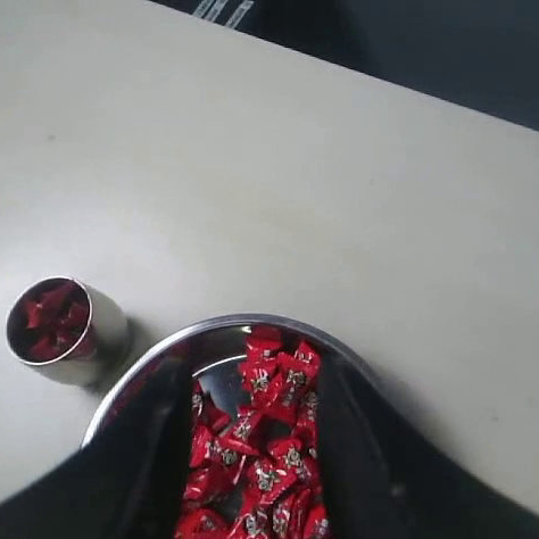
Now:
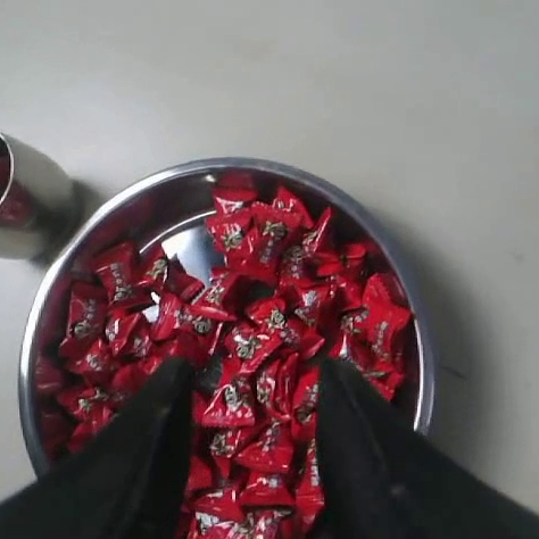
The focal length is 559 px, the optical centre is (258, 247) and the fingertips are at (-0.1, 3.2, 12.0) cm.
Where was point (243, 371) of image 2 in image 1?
[262, 502]
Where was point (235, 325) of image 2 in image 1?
[257, 459]
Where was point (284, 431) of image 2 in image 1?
out of view
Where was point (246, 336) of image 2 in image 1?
[266, 470]
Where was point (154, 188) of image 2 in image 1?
[198, 334]
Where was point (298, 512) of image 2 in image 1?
out of view
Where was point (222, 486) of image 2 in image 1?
out of view
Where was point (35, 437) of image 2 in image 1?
out of view
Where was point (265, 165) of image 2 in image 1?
[291, 324]
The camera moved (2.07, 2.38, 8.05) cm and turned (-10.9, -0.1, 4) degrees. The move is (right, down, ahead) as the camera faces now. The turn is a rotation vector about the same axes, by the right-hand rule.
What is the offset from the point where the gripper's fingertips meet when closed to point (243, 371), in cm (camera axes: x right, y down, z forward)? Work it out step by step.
In image 1: (262, 502)
Lens distortion: small
With the camera's turn undone = (262, 502) rotated by (10.9, 0.1, -4) degrees = (276, 382)
Disparity in x = 276 - 243 = 33 px
Pixels from centre = 276 - 258 = 18 px
Depth = (focal length · move right - pixels from centre · move ahead) / disparity = (559 · 2.07 - 18 · 8.05) / 33 = (1157.13 - 144.9) / 33 = 1012.23 / 33 = 30.7 cm
Right of the camera = (x - centre x) · depth / focal length = (243 - 258) · 30.7 / 559 = -0.8 cm
Down from the camera = (y - centre y) · depth / focal length = (371 - 247) · 30.7 / 559 = 6.8 cm
Offset = (right, down, depth) - fingertips = (-0.8, 6.8, 30.7) - (-0.1, 3.2, 12.0) = (-0.7, 3.6, 18.7) cm
If I closed now, would that point be between the fingertips? no
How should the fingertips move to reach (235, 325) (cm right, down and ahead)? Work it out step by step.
In image 1: (257, 459)
Lens distortion: small
With the camera's turn undone = (257, 459) rotated by (10.9, 0.1, -4) degrees = (268, 344)
Disparity in x = 268 - 235 = 33 px
Pixels from centre = 268 - 258 = 10 px
Depth = (focal length · move right - pixels from centre · move ahead) / disparity = (559 · 2.07 - 10 · 8.05) / 33 = (1157.13 - 80.5) / 33 = 1076.63 / 33 = 32.6 cm
Right of the camera = (x - centre x) · depth / focal length = (235 - 258) · 32.6 / 559 = -1.3 cm
Down from the camera = (y - centre y) · depth / focal length = (325 - 247) · 32.6 / 559 = 4.5 cm
Offset = (right, down, depth) - fingertips = (-1.3, 4.5, 32.6) - (-0.1, 3.2, 12.0) = (-1.2, 1.3, 20.6) cm
If I closed now, would that point be between the fingertips? no
